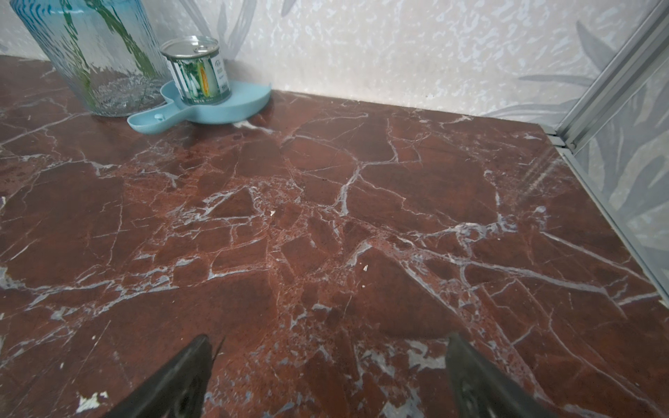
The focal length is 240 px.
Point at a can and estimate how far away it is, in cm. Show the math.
Location: (191, 54)
Edge pixels: (173, 77), (223, 63)
Span in the image = √((223 - 173)² + (77 - 63)²) = 52 px
Physical span ≈ 6.9 cm
Depth = focal length · physical span / span in the image = 240 · 6.9 / 52 = 31.8 cm
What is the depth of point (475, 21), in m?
0.324
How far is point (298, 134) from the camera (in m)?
0.318
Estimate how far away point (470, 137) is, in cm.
33.1
